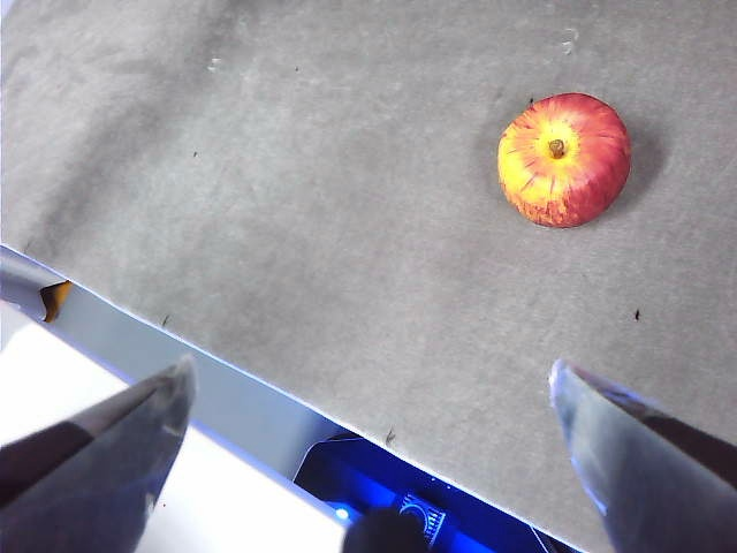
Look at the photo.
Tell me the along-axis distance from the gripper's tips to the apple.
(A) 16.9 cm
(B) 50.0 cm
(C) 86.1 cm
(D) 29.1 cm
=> (A)
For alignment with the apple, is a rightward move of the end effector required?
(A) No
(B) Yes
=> (B)
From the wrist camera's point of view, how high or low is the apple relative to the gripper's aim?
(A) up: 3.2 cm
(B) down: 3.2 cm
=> (A)
